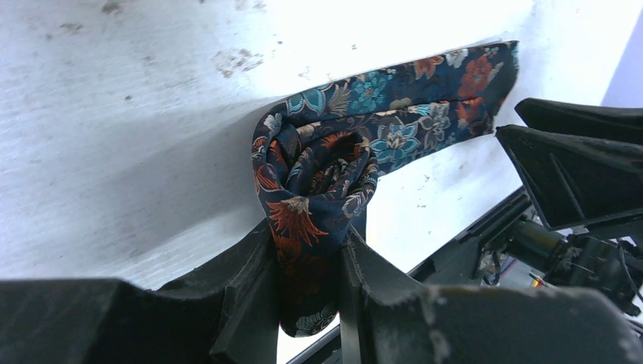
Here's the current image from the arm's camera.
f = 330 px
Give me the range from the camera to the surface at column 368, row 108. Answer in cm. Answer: 19.2
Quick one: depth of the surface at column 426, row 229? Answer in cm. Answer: 31.8
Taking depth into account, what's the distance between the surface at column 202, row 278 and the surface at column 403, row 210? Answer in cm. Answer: 21.6
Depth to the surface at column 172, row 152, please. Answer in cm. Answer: 13.5
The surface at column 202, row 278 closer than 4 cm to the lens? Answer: nope
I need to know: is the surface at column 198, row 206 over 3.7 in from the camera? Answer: yep
